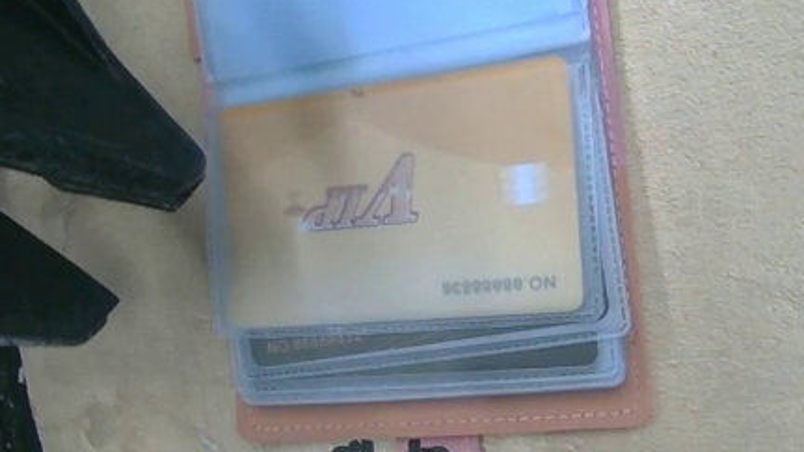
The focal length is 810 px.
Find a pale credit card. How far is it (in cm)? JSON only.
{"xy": [401, 188], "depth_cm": 18.2}
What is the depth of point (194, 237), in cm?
21.9
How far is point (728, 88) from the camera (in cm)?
17.3
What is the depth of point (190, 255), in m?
0.220
